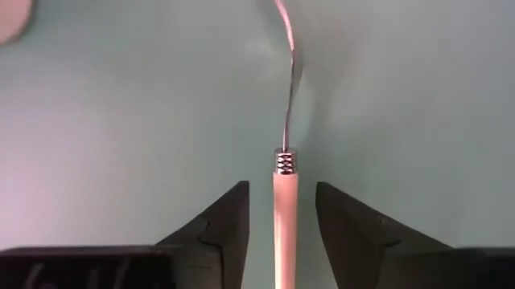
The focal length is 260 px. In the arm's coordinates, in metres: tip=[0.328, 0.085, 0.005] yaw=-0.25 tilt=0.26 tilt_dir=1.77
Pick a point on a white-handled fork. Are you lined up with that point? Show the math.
White-handled fork: at (283, 209)
Spot straight below the gripper: (283, 192)
Error right in the picture ≈ 0.000 m
Error up in the picture ≈ -0.004 m
Picture right, in the arm's axes = (cos(yaw), sin(yaw)) = (cos(-0.25), sin(-0.25)) = (0.969, -0.247)
Picture up, in the arm's axes = (-sin(yaw), cos(yaw)) = (0.247, 0.969)
Move = error right × picture right + error up × picture up = 0.000 × (0.969, -0.247) + (-0.004) × (0.247, 0.969) = (-0.001, -0.004) m
Target = tip + move = (0.328, 0.085) + (-0.001, -0.004) = (0.327, 0.081) m
Distance to move = √((-0.001)² + (-0.004)²) = 0.004 m
Lined up (within 0.02 m)? 0.004 < 0.02, so yes
